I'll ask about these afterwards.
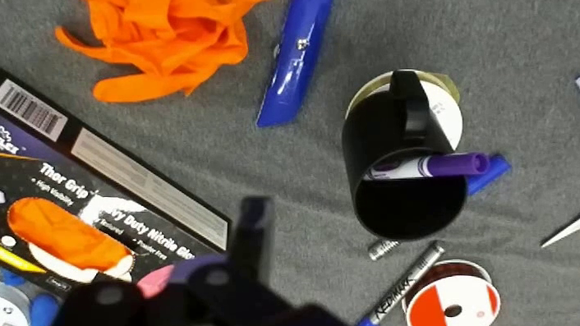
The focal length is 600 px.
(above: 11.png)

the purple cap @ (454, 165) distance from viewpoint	38.6 centimetres
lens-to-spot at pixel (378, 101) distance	46.5 centimetres
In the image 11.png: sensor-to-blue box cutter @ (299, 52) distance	48.5 centimetres
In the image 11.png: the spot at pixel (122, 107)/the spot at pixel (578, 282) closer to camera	the spot at pixel (122, 107)
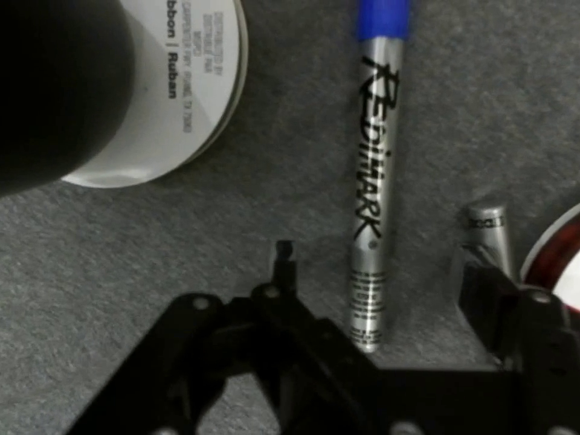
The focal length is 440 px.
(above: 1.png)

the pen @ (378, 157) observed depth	16.1 centimetres
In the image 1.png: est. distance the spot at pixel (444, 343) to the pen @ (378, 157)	9.0 centimetres
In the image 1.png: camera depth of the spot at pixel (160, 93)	15.1 centimetres
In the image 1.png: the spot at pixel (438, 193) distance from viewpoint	17.6 centimetres
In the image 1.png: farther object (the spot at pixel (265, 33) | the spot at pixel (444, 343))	the spot at pixel (444, 343)
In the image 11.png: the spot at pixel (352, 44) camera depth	49.9 centimetres
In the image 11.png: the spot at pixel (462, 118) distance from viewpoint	54.1 centimetres
